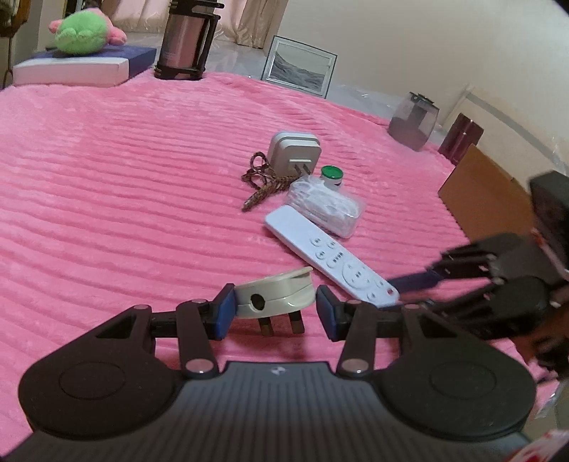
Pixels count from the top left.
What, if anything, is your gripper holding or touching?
A shiny silver, rounded object.
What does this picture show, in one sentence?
A black gripper holds a shiny silver object above a pink-covered table with several small items on it, while another black robotic hand or gripper reaches in from the right.
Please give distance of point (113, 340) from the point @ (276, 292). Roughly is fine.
8 cm
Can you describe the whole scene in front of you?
A table covered with a pink cloth holds a small cluster of objects near the middle, including a white remote-like item with buttons, a clear block-shaped item, a grey rounded item and a dark brown tangled piece. Black gripper fingers reach in from the bottom around a shiny silver, rounded object, and another black robotic hand or gripper comes in from the right. Towards the back are dark cylindrical containers, a framed panel and a green and pink plush-looking item on a box.
